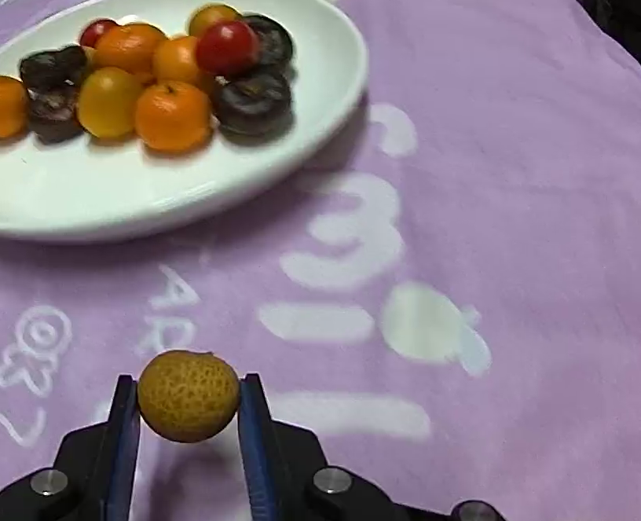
> Estimate depth: the surface at (x=349, y=89). Tell me briefly.
Relative to the camera, the surface at (x=349, y=89) sits at a depth of 0.211 m.
> Estimate depth: the surface at (x=269, y=488). Tell me briefly.
Relative to the camera, the surface at (x=269, y=488) sits at a depth of 0.081 m.
> Estimate depth: the surface at (x=511, y=365). Tell me briefly.
Relative to the camera, the surface at (x=511, y=365) sits at a depth of 0.162 m.
> Estimate depth: the surface at (x=35, y=398). Tell me briefly.
Relative to the camera, the surface at (x=35, y=398) sits at a depth of 0.154 m.
> Estimate depth: the surface at (x=254, y=3). Tell me briefly.
Relative to the camera, the surface at (x=254, y=3) sits at a depth of 0.304 m.
> Estimate depth: the surface at (x=593, y=406). Tell me briefly.
Relative to the camera, the surface at (x=593, y=406) sits at a depth of 0.150 m.
